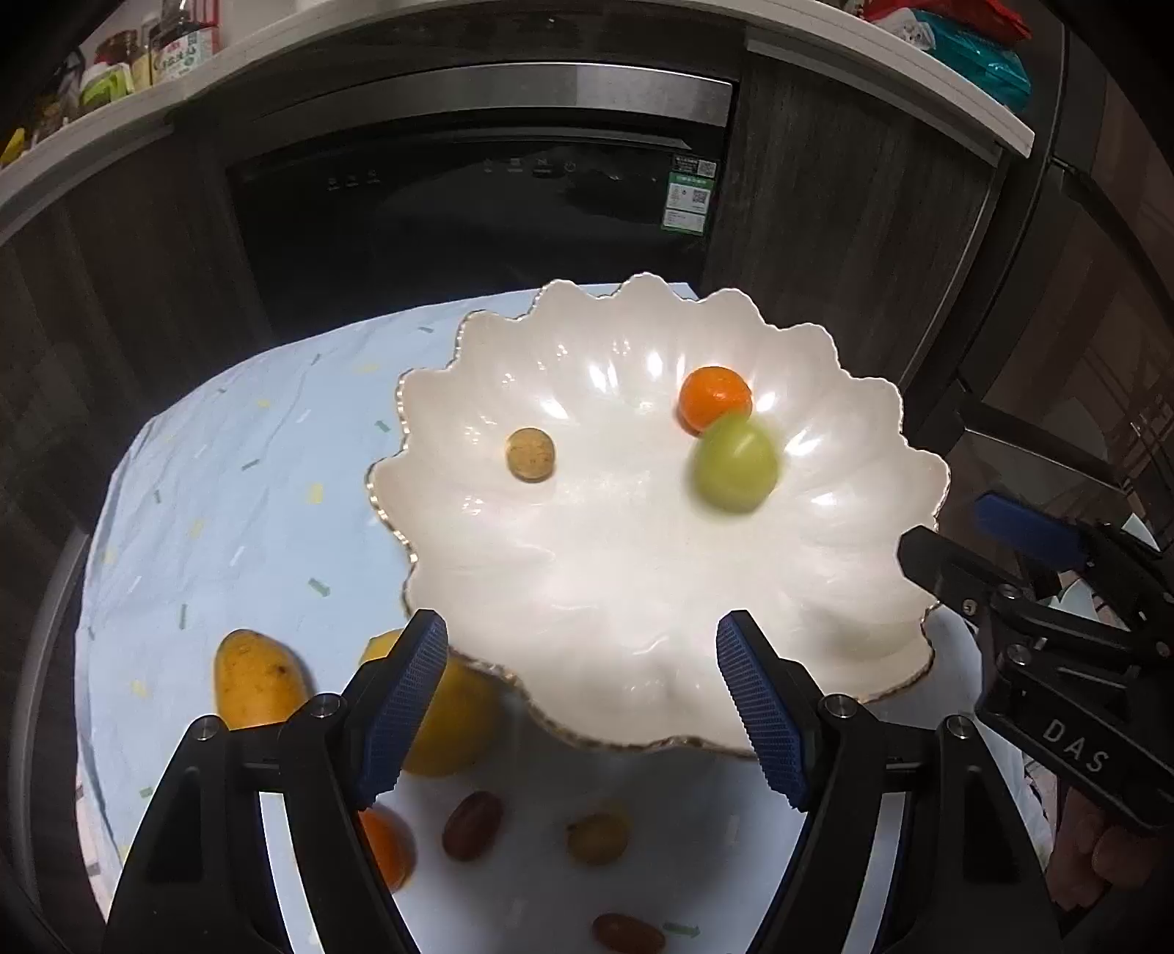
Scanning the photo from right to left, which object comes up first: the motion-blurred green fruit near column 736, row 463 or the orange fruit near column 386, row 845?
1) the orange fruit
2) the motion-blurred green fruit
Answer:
2) the motion-blurred green fruit
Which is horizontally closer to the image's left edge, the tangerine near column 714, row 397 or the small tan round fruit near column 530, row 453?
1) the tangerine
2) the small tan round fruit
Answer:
2) the small tan round fruit
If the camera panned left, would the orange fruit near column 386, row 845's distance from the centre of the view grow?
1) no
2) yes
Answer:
1) no
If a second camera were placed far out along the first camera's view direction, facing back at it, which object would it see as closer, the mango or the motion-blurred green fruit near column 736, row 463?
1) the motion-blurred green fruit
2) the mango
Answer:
1) the motion-blurred green fruit
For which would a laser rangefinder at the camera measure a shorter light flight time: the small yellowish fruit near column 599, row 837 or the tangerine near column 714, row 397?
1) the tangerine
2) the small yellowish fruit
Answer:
2) the small yellowish fruit
